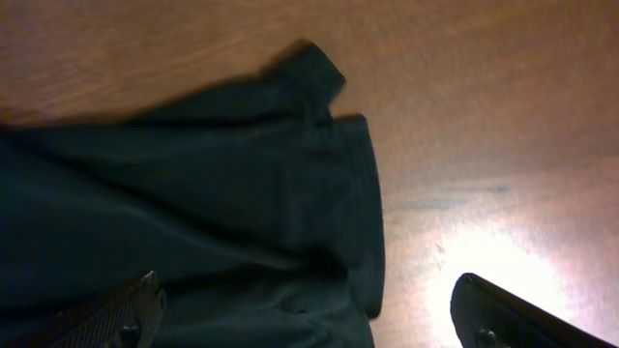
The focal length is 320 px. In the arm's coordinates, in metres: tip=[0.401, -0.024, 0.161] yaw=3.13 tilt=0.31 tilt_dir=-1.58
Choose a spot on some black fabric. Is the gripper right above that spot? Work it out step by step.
Black fabric: pixel (216, 192)
Going straight down, the gripper lands at: (307, 191)
Error right in the image ≈ -0.077 m
Error up in the image ≈ -0.002 m
Image right, in the arm's axes = (cos(yaw), sin(yaw)) = (cos(3.13), sin(3.13)) = (-1.000, 0.012)
Image up, in the arm's axes = (-sin(yaw), cos(yaw)) = (-0.012, -1.000)
Move = error right · image right + error up · image up = -0.077 · (-1.000, 0.012) + (-0.002) · (-0.012, -1.000) = (0.077, 0.001) m
Goal = tip + move = (0.401, -0.024) + (0.077, 0.001) = (0.478, -0.023) m
Length of the move = √(0.077² + 0.001²) = 0.077 m
Lined up (within 0.02 m)? 0.077 ≥ 0.02, so no
